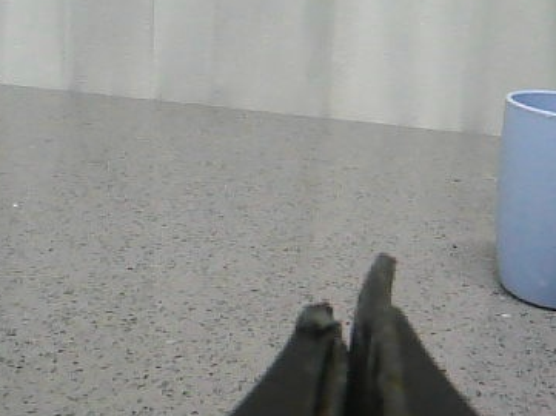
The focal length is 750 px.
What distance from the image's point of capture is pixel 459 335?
361 millimetres

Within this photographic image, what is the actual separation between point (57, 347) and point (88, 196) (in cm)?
20.1

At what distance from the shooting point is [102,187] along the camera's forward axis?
1.771ft

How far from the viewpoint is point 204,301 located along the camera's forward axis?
1.253ft

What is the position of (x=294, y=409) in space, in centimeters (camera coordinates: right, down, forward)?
(0.2, 2.3, 8.7)

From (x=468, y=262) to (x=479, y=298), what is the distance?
0.05m

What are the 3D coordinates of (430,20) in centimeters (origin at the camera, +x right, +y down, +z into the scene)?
(15.5, -19.1, 75.6)

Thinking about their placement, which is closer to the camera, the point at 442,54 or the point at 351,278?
the point at 351,278

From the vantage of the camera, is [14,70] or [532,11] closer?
[532,11]

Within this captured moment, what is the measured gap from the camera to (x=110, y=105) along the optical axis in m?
0.78

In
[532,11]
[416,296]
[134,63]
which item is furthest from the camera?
[134,63]

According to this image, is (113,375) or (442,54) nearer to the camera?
(113,375)

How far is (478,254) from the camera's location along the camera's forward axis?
0.46m

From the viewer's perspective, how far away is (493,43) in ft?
2.47

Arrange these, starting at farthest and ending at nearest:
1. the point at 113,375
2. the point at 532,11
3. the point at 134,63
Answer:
the point at 134,63 → the point at 532,11 → the point at 113,375

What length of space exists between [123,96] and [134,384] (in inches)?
21.69

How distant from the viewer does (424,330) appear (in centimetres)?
36.4

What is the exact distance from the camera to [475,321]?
0.38 m

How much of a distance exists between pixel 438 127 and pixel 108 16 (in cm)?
35.8

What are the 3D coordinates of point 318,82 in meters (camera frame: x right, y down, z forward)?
(0.042, -0.132, 0.791)

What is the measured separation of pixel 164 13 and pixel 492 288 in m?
0.49

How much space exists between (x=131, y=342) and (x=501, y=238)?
20.0 centimetres

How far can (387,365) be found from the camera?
0.321 feet
